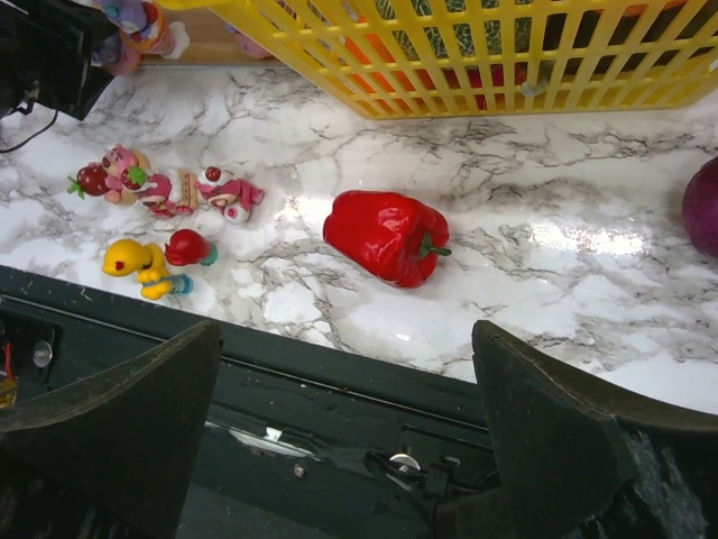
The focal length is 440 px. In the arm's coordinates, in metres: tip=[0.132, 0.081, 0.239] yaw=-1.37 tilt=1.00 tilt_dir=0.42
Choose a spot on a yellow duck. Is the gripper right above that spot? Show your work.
Yellow duck: at (128, 257)
Where the gripper would land: (444, 319)
Offset right in the picture: about -0.289 m
Offset up in the picture: about 0.061 m
Picture right, in the arm's axes = (cos(yaw), sin(yaw)) = (cos(-1.37), sin(-1.37)) = (0.199, -0.980)
Picture up, in the arm's axes = (-sin(yaw), cos(yaw)) = (0.980, 0.199)
Move = offset right * picture right + offset up * picture up = -0.289 * (0.199, -0.980) + 0.061 * (0.980, 0.199) = (0.002, 0.295) m
New position = tip + move = (0.132, 0.081) + (0.002, 0.295) = (0.134, 0.376) m
Length of the move = sqrt(0.002^2 + 0.295^2) = 0.295 m
Lined up (within 0.02 m)? 0.295 >= 0.02, so no
